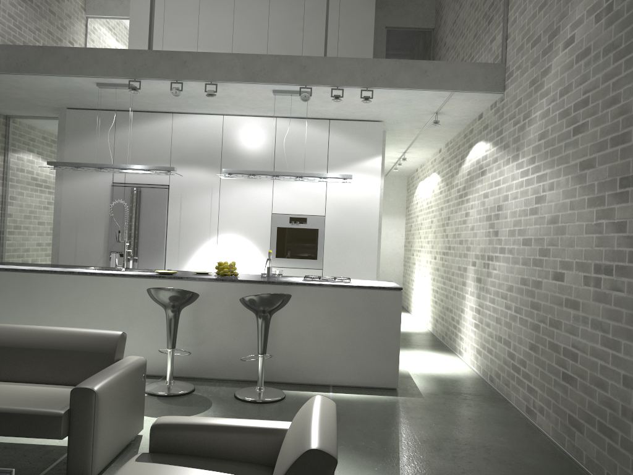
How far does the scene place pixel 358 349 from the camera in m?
5.25

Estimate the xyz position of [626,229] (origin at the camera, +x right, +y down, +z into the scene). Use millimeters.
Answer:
(1794, -45, 3173)

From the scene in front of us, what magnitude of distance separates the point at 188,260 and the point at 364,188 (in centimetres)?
249

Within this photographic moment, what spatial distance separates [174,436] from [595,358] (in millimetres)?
2607

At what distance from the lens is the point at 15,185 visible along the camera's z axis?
7945 millimetres

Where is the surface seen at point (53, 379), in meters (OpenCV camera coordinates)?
(-1.70, 0.92, 3.55)

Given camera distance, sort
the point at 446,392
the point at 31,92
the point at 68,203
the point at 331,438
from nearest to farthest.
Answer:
the point at 331,438 < the point at 446,392 < the point at 31,92 < the point at 68,203

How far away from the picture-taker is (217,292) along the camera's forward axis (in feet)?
17.3

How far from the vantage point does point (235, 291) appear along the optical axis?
17.3 feet

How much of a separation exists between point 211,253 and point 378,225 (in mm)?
2210

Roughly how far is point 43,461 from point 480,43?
20.4ft

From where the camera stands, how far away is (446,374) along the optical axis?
19.6 feet

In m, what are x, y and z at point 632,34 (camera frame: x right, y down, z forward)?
(1.85, -1.19, 3.21)

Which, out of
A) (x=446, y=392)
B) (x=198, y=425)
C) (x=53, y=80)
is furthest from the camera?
(x=53, y=80)

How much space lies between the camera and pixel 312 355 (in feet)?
17.3

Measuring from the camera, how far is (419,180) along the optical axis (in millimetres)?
11000

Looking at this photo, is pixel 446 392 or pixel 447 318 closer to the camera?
pixel 446 392

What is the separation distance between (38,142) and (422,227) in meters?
6.60

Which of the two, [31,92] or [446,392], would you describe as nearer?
[446,392]

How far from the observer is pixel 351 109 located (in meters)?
6.63

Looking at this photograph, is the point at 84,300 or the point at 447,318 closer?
the point at 84,300

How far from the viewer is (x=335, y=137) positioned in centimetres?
717

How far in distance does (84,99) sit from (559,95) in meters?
5.41
